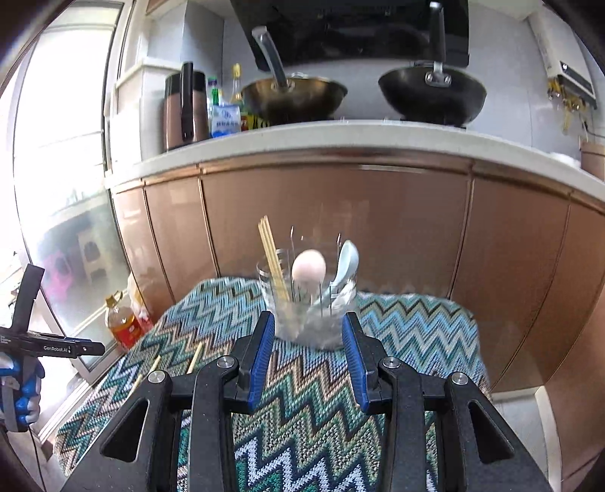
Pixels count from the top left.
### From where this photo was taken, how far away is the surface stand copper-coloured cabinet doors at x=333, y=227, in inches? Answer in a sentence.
Relative to the camera, the surface stand copper-coloured cabinet doors at x=333, y=227 sits at a depth of 17.8 in.

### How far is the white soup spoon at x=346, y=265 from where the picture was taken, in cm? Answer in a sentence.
The white soup spoon at x=346, y=265 sits 30.5 cm from the camera.

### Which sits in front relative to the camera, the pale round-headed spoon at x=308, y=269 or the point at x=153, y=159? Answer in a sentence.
Measured from the camera, the closer of the pale round-headed spoon at x=308, y=269 and the point at x=153, y=159 is the pale round-headed spoon at x=308, y=269.

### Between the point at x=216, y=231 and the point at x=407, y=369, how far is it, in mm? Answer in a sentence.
The distance separating the point at x=407, y=369 and the point at x=216, y=231 is roughly 555 mm.

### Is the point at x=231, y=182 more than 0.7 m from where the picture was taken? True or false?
false

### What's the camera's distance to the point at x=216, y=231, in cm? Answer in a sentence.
In this image, the depth of the point at x=216, y=231 is roughly 54.8 cm.

